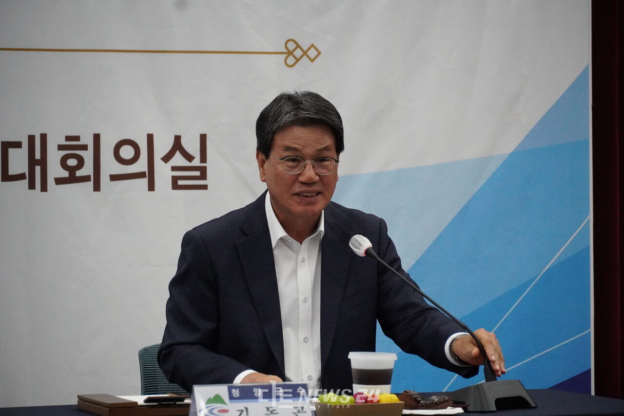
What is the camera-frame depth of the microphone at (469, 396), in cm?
675.0
